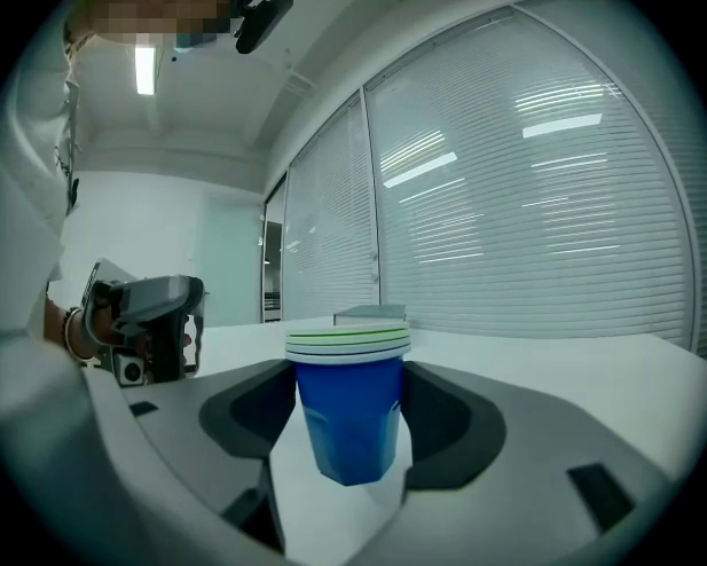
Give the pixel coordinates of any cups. (348, 413)
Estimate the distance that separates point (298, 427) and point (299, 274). approximately 119.5cm
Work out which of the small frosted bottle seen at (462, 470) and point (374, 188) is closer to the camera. This photo doesn't show any small frosted bottle.
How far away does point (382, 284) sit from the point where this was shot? approximately 72.7cm
